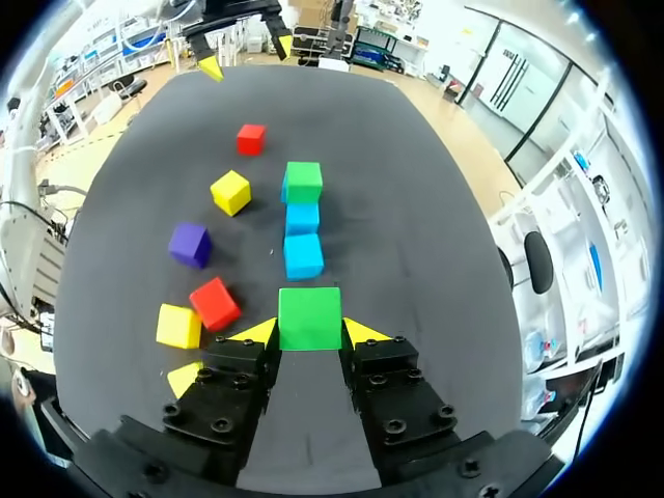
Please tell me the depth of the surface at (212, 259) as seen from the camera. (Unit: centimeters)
The camera is 19.8 centimeters from the surface at (212, 259).
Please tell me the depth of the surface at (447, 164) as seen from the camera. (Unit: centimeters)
The camera is 35.2 centimeters from the surface at (447, 164).
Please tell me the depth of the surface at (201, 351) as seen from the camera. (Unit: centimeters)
The camera is 15.7 centimeters from the surface at (201, 351).
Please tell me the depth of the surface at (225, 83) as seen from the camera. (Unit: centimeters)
The camera is 37.6 centimeters from the surface at (225, 83).
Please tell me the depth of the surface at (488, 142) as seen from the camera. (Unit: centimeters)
The camera is 231.0 centimeters from the surface at (488, 142).
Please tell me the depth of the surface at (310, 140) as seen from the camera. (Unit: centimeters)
The camera is 30.5 centimeters from the surface at (310, 140).
